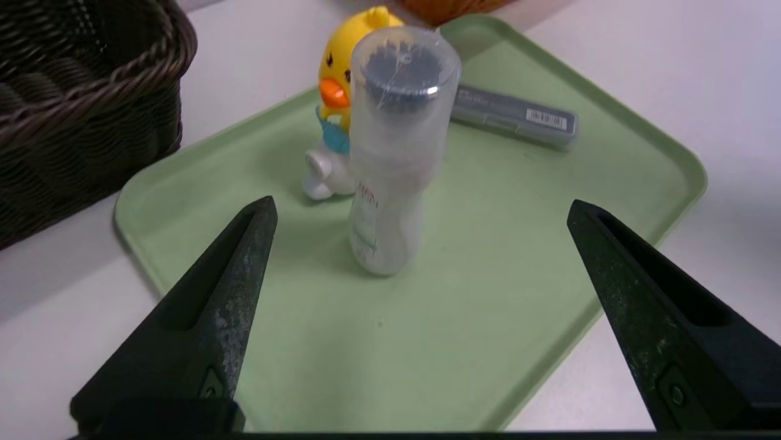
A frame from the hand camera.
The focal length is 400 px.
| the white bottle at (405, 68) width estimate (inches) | 1.5 |
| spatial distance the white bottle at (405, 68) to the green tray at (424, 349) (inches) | 6.5 |
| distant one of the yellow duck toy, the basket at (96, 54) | basket |
